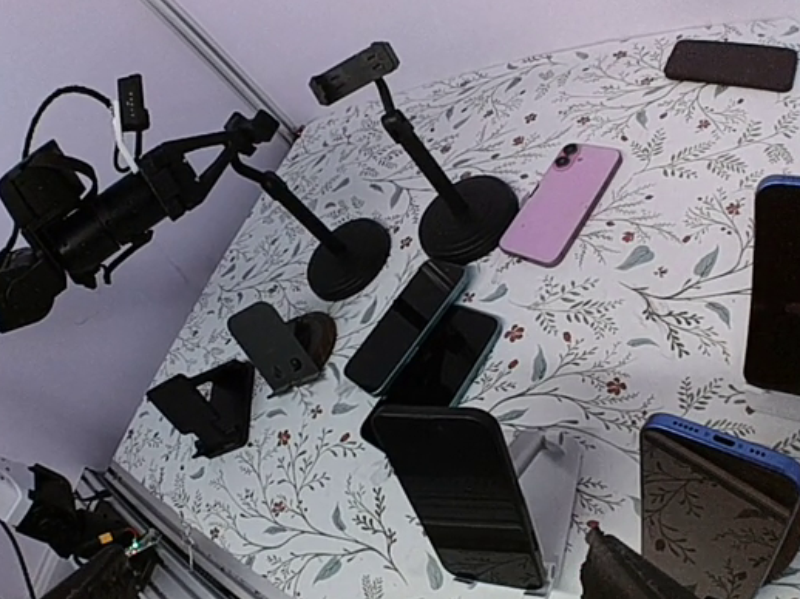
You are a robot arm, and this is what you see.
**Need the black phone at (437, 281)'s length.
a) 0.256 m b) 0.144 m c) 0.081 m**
b)

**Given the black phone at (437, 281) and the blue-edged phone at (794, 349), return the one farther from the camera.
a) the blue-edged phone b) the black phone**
b)

